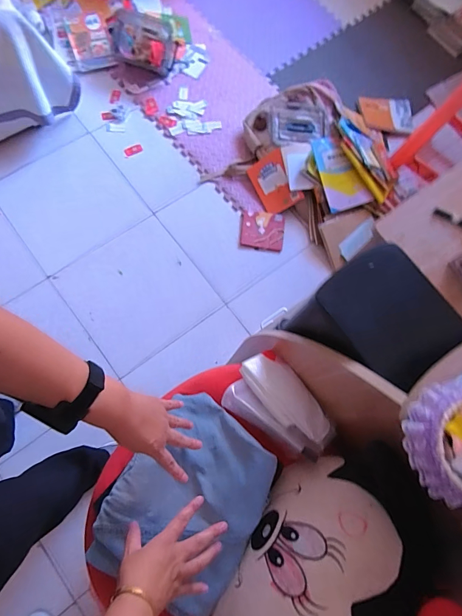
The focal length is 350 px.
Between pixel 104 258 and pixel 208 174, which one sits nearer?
pixel 104 258

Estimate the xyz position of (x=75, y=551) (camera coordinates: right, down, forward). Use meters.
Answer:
(-0.560, 0.869, 1.166)

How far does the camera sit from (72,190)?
1659 millimetres

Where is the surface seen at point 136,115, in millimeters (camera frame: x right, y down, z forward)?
(-487, -962, 1798)

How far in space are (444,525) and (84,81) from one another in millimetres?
2282

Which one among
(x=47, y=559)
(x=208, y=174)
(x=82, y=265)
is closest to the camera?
(x=47, y=559)

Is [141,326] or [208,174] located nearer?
[141,326]

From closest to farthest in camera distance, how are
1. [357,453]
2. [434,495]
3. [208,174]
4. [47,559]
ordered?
[434,495]
[357,453]
[47,559]
[208,174]

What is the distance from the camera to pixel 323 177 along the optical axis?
1.571 meters

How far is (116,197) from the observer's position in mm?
1682

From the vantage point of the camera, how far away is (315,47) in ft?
6.683

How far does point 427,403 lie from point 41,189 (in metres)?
1.797

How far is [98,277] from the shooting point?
1.485m

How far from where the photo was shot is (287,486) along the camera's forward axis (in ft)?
1.976

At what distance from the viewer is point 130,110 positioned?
1.800 meters

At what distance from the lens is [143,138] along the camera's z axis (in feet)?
5.707

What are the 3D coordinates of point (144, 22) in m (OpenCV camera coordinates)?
(-0.427, -1.371, 1.753)

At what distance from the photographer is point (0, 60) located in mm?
1368

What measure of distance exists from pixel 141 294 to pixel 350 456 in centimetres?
109.0

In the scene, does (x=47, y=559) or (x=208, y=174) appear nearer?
(x=47, y=559)

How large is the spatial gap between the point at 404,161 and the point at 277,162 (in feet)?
1.965

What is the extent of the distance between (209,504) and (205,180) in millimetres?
1447

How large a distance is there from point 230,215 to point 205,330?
55.1cm
